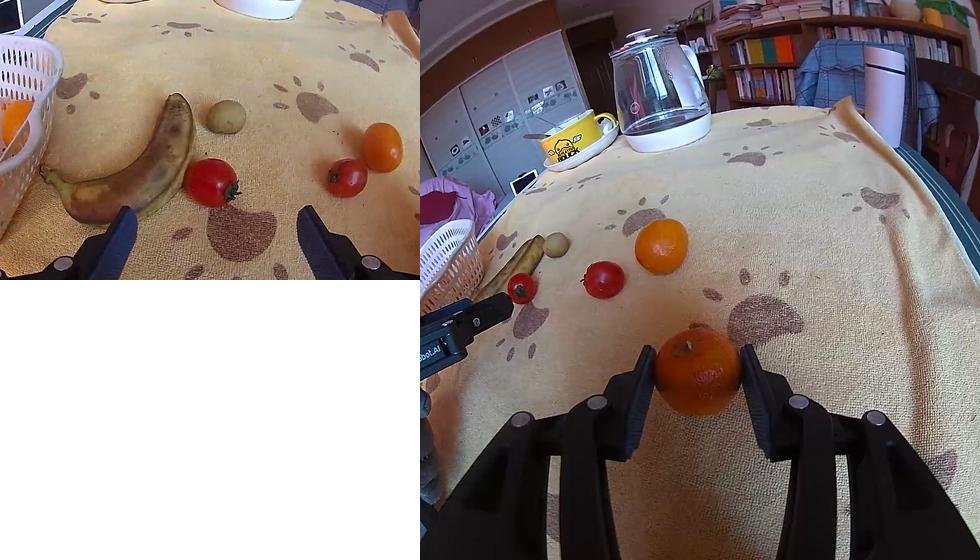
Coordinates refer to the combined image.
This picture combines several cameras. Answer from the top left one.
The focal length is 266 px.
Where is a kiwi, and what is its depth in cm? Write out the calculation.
Location: (227, 117)
Endpoints: (205, 117), (246, 117)
Span in pixels = 246 - 205 = 41 px
Actual span: about 3.0 cm
Distance = focal length * actual span / span in pixels = 266 * 3.0 / 41 = 19.5 cm
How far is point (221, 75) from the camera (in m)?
0.25
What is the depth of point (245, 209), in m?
0.16
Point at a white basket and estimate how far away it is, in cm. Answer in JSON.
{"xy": [16, 49], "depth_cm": 15.1}
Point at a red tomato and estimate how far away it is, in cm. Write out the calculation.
Location: (211, 183)
Endpoints: (183, 188), (236, 178)
Span in pixels = sqrt((236 - 183)^2 + (188 - 178)^2) = 54 px
Actual span: about 3.2 cm
Distance = focal length * actual span / span in pixels = 266 * 3.2 / 54 = 15.8 cm
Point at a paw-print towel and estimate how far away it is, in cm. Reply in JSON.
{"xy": [218, 54], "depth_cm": 26.6}
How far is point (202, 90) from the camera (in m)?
0.23
